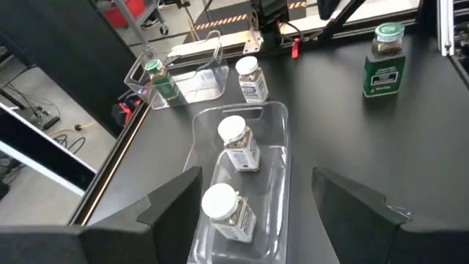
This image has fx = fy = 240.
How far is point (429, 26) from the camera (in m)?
0.53
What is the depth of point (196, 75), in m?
0.57
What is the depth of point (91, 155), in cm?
205.8
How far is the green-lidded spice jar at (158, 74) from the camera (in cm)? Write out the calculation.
Real span ≈ 11.0 cm
Opposite edges: (150, 61), (172, 98)
Span in pixels = √((172 - 150)² + (98 - 61)²) = 43 px
Distance = focal length · real span / span in pixels = 240 · 11.0 / 43 = 61.4 cm
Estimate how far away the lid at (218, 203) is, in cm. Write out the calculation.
Real span ≈ 4.6 cm
Opposite edges: (207, 215), (233, 188)
Span in pixels = √((233 - 207)² + (215 - 188)²) = 37 px
Distance = focal length · real span / span in pixels = 240 · 4.6 / 37 = 29.8 cm
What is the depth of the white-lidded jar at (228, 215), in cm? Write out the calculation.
Real span ≈ 5.4 cm
Opposite edges: (216, 228), (245, 199)
Span in pixels = √((245 - 216)² + (228 - 199)²) = 41 px
Distance = focal length · real span / span in pixels = 240 · 5.4 / 41 = 31.6 cm
